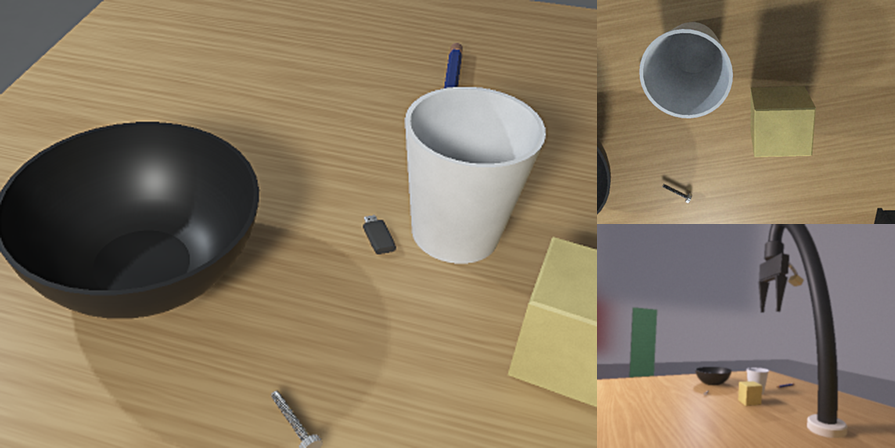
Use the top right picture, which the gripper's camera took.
### Which lies nearer to the arm's fingertips, the bolt or the cup?
cup

### Which way must you shift to be aligned with the block: left or right?
right

### Would moving the gripper 30 cm in its pointing direction leave it still before the block? Reply YES or NO.
NO.

